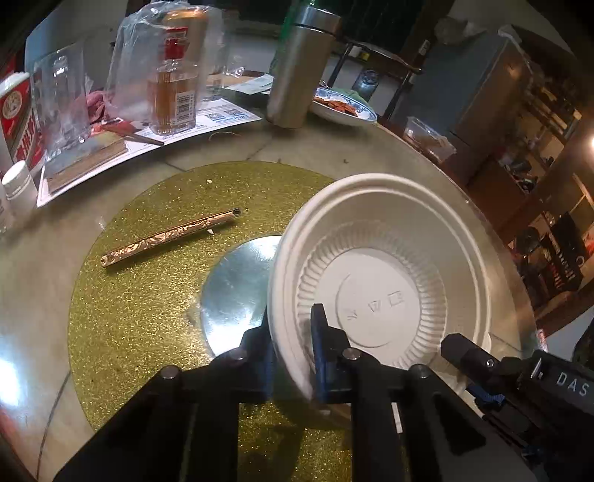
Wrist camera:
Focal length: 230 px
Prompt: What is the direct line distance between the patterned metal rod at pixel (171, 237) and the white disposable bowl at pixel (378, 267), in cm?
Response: 14.4

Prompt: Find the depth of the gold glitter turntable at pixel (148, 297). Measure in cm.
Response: 12.3

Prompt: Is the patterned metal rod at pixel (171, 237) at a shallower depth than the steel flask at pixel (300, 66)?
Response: yes

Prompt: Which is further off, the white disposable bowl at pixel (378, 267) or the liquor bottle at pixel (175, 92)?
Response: liquor bottle

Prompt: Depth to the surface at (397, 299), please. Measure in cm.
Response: 14.0

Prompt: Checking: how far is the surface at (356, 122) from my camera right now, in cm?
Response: 35.2

